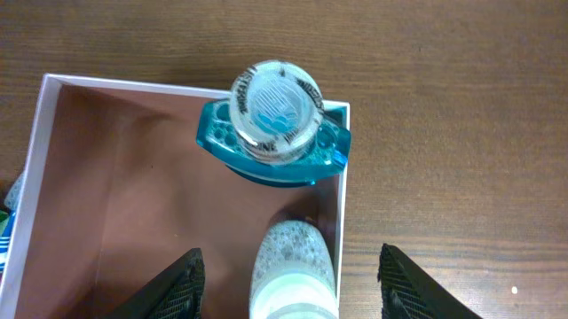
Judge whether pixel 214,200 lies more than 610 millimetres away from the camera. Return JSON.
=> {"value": false}
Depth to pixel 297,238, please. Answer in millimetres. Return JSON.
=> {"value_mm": 161}
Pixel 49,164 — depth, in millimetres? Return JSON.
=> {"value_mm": 182}
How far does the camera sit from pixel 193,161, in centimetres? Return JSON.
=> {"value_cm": 26.6}
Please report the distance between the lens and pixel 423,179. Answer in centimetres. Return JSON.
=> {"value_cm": 27.1}
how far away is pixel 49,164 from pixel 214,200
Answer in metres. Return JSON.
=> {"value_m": 0.124}
